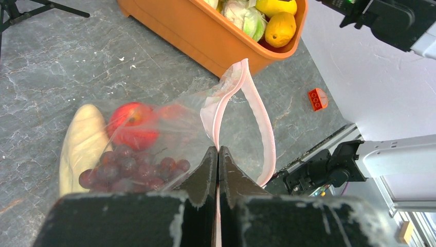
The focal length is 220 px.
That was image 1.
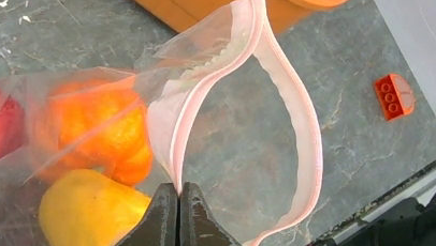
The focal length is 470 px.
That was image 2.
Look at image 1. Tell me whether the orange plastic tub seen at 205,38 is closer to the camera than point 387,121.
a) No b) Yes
b) Yes
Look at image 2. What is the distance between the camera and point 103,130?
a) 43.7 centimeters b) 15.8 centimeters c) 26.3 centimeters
c) 26.3 centimeters
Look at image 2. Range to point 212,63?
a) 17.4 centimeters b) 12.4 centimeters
a) 17.4 centimeters
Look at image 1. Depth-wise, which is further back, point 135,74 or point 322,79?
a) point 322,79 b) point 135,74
a) point 322,79
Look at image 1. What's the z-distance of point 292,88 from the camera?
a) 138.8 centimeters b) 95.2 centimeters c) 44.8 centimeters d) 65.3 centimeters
d) 65.3 centimeters
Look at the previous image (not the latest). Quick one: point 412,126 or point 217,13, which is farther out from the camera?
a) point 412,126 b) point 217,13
a) point 412,126
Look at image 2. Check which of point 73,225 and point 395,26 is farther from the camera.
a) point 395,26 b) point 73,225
a) point 395,26
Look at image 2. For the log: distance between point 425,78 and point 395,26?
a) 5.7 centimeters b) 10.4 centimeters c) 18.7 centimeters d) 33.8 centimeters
b) 10.4 centimeters
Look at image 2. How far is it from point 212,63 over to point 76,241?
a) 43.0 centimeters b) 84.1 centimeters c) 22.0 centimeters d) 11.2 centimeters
d) 11.2 centimeters
